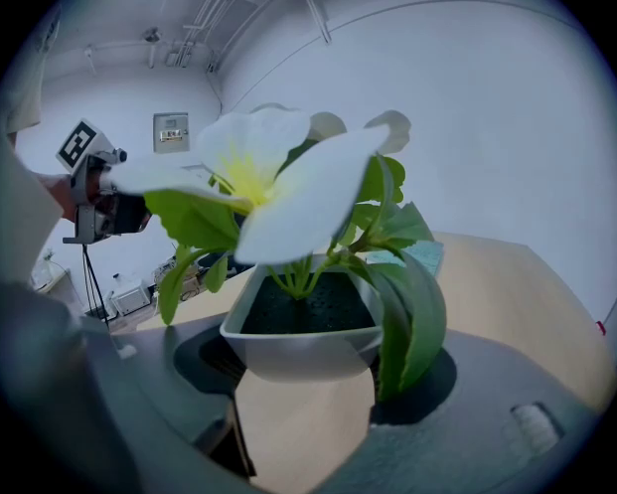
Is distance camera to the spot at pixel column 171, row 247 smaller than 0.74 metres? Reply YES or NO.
NO
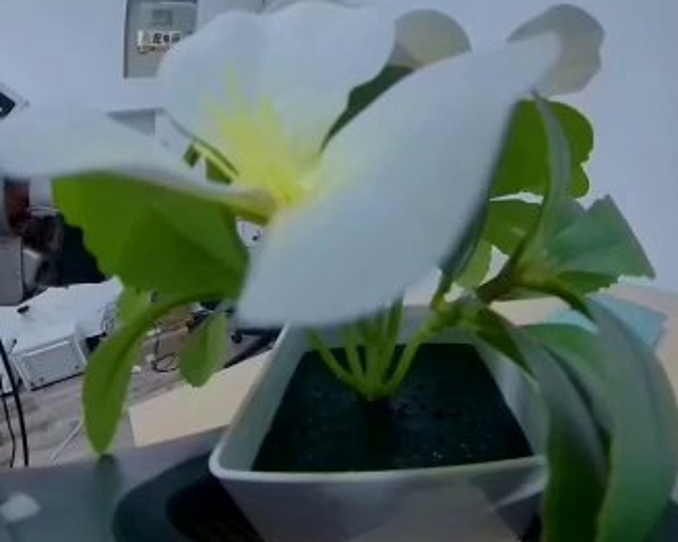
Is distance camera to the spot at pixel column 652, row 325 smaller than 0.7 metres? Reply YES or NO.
YES
